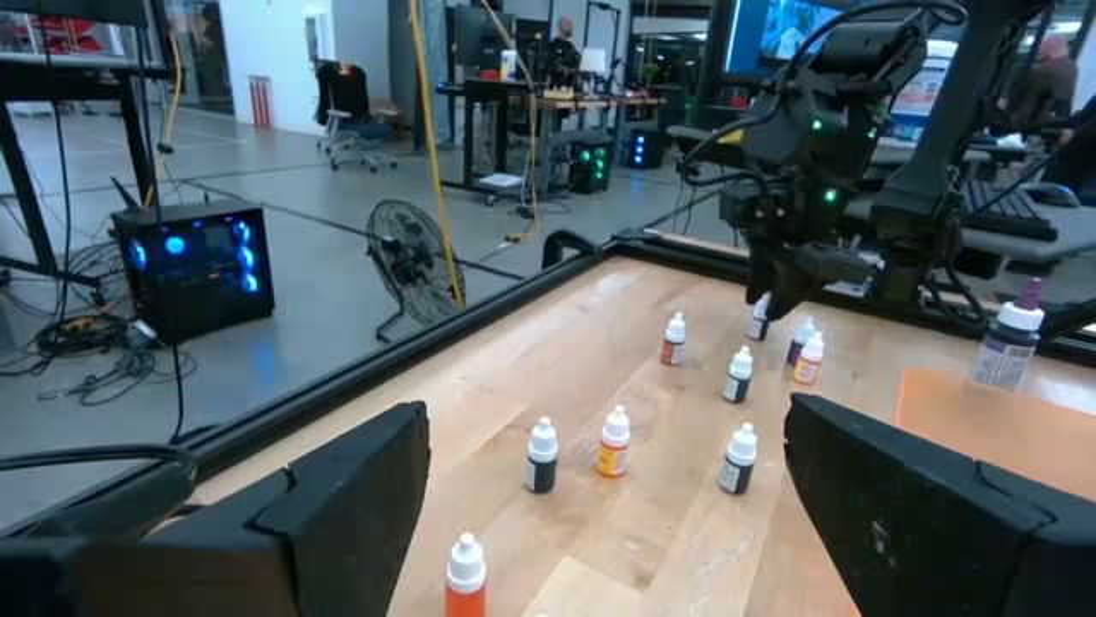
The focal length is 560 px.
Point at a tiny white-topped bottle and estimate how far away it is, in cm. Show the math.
Position in the image: (740, 371)
Endpoints: (732, 402), (745, 347)
Size in the image = sqrt((745 - 732)**2 + (402 - 347)**2) = 57 px
Actual size ~ 4.8 cm
Distance from the camera = focal length * actual size / size in the image = 560 * 4.8 / 57 = 47.2 cm
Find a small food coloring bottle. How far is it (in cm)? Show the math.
Position in the image: (619, 425)
Endpoints: (610, 476), (618, 404)
Size in the image = sqrt((618 - 610)**2 + (476 - 404)**2) = 72 px
Actual size ~ 4.8 cm
Distance from the camera = focal length * actual size / size in the image = 560 * 4.8 / 72 = 37.3 cm
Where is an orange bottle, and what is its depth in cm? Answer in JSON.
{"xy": [466, 573], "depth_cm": 25.3}
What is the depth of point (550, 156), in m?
3.683
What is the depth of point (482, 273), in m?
2.792
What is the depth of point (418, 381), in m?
0.463
